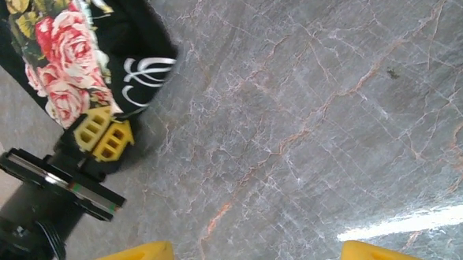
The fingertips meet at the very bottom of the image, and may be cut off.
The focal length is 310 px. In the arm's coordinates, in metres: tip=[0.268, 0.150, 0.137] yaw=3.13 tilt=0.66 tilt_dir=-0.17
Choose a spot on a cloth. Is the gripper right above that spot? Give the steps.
Cloth: pixel (87, 46)
Going straight down, the gripper lands at: (381, 142)
Offset right in the picture: about -0.252 m
Offset up in the picture: about 0.048 m
Picture right, in the arm's axes = (cos(yaw), sin(yaw)) = (cos(3.13), sin(3.13)) = (-1.000, 0.012)
Picture up, in the arm's axes = (-sin(yaw), cos(yaw)) = (-0.012, -1.000)
Move = offset right * picture right + offset up * picture up = -0.252 * (-1.000, 0.012) + 0.048 * (-0.012, -1.000) = (0.251, -0.051) m
New position = tip + move = (0.268, 0.150) + (0.251, -0.051) = (0.519, 0.099) m
Distance to move = sqrt(0.251^2 + (-0.051)^2) = 0.256 m
Lined up (within 0.02 m)? 0.256 >= 0.02, so no
